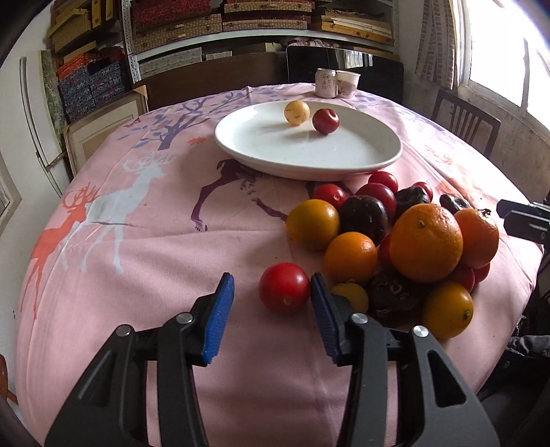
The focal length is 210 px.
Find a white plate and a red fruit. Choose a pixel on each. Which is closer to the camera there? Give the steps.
White plate: at (256, 135), depth ≈ 29.6 cm
Red fruit: at (283, 284), depth ≈ 10.7 cm
Compare the depths: 10.7 < 29.6
Closer: red fruit
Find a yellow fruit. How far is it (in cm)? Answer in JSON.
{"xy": [354, 292], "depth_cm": 10.8}
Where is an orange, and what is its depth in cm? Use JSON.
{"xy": [426, 238], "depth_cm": 8.6}
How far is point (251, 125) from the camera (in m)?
0.310
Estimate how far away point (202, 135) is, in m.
0.334
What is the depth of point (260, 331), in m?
0.115
